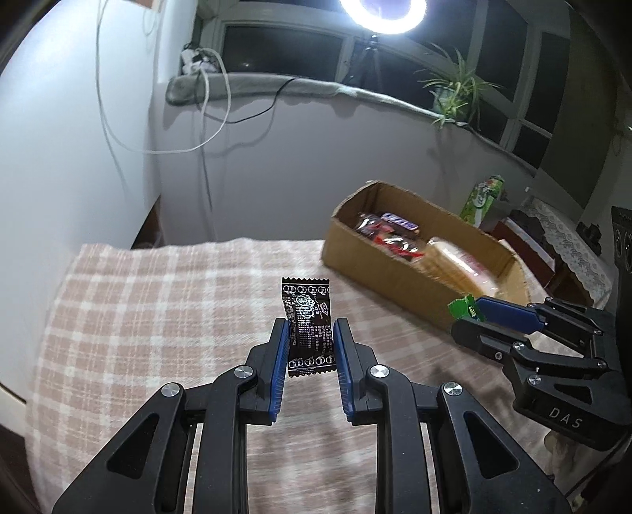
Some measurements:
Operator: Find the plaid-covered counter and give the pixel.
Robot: (158, 301)
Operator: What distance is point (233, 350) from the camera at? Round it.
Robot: Approx. 0.19m
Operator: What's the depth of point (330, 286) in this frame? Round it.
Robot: Approx. 0.26m
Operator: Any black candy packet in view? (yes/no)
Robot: Yes
